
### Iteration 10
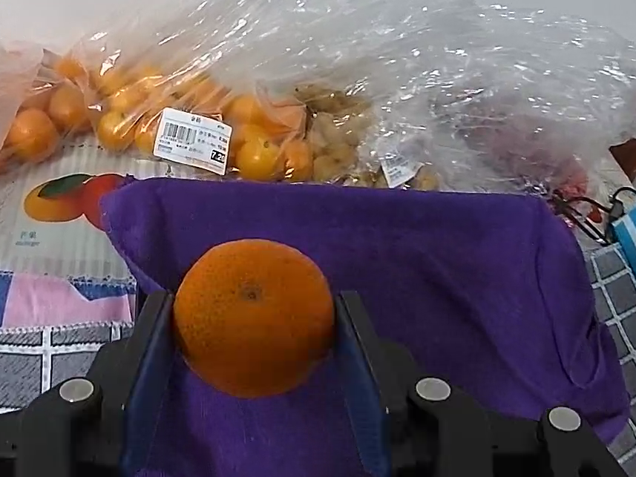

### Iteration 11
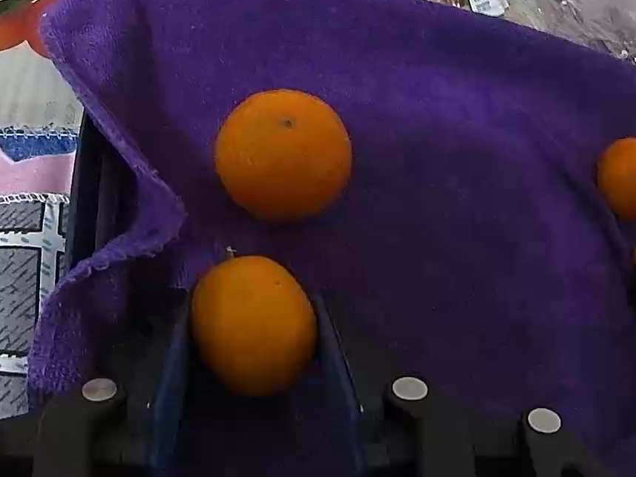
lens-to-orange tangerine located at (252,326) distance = 0.098 m
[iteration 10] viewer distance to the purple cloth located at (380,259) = 0.310 m
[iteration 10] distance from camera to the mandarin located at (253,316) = 0.101 m
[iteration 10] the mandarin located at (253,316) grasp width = 0.038 m
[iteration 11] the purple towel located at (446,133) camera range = 0.185 m
